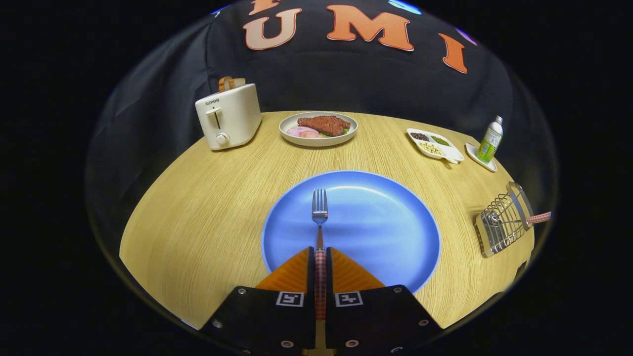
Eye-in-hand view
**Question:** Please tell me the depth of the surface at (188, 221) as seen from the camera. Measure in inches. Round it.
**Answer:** about 7 inches

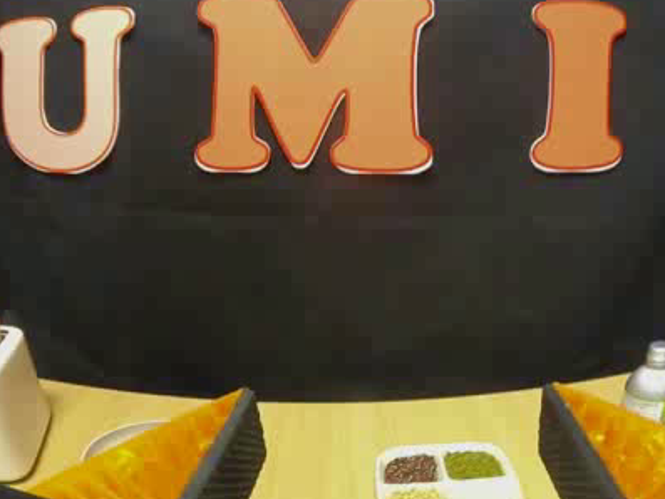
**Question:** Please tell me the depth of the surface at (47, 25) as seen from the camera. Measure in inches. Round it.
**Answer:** about 30 inches

